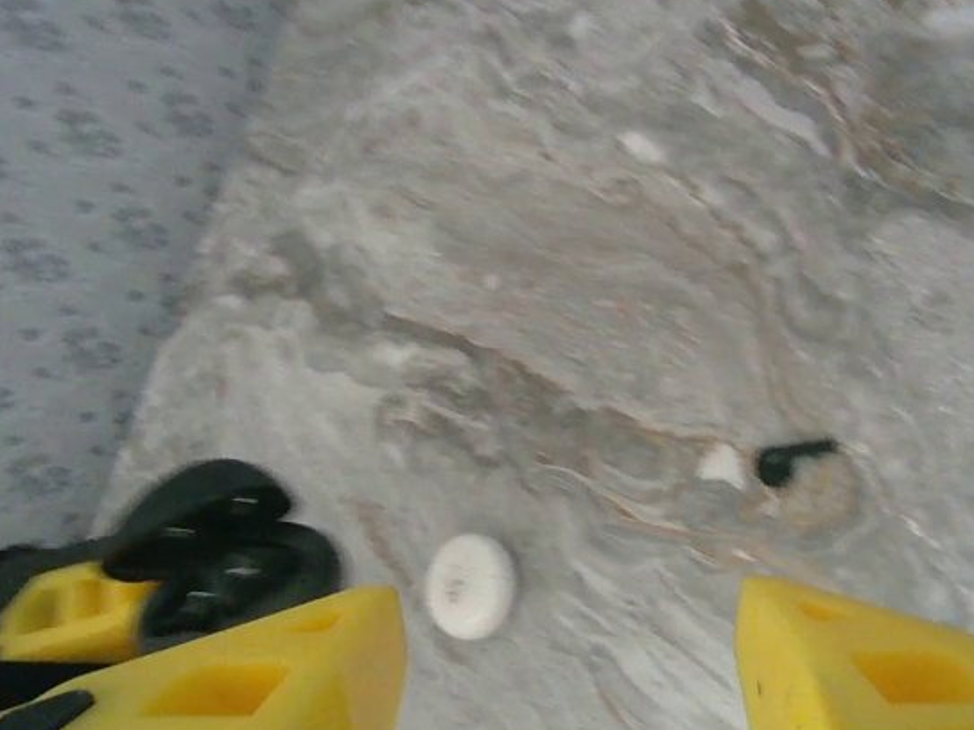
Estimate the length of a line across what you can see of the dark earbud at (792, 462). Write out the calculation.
Real span ≈ 3.5 cm
Edge pixels: (754, 472), (839, 451)
Span in the image = √((839 − 754)² + (472 − 451)²) = 88 px
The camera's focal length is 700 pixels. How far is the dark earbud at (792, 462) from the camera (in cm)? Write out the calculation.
Distance from the camera = focal length × real span ÷ span in the image = 700 × 3.5 ÷ 88 = 27.8 cm
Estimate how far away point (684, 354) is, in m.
0.329
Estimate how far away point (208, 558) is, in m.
0.163
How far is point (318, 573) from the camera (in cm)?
16.2
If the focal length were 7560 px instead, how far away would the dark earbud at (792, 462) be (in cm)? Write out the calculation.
Distance from the camera = focal length × real span ÷ span in the image = 7560 × 3.5 ÷ 88 = 300.7 cm
